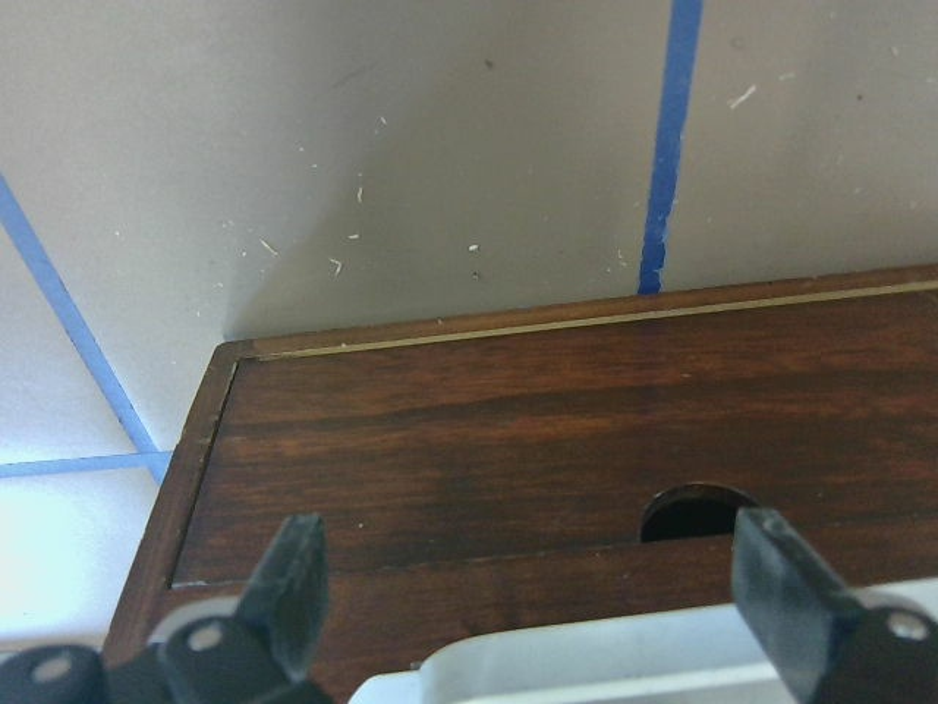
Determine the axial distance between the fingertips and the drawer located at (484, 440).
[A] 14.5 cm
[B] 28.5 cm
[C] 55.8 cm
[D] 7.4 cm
D
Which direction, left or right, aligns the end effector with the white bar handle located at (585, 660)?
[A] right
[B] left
A
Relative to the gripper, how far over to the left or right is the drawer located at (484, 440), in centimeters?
1.2 cm left
